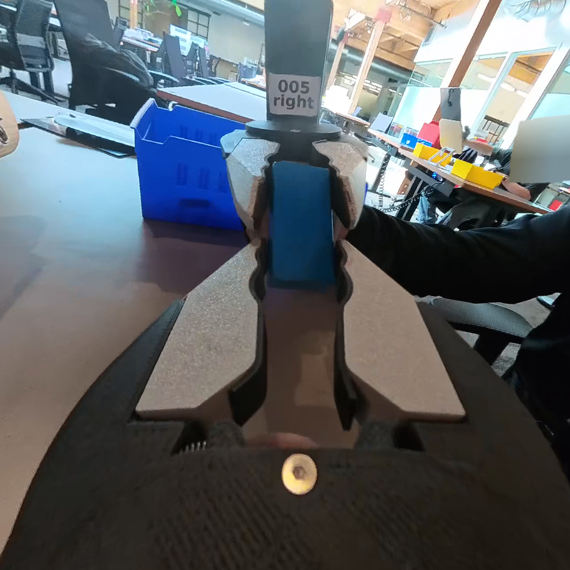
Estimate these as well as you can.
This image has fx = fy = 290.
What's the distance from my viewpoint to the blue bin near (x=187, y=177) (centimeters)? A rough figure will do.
33
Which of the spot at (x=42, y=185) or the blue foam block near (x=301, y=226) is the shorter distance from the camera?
blue foam block near (x=301, y=226)
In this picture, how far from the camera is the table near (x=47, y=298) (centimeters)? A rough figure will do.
23
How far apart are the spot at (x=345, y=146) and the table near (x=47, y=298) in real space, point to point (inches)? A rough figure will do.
9
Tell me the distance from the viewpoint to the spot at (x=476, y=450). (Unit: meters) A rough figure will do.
0.06
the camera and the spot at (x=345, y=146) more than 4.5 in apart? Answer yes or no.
yes
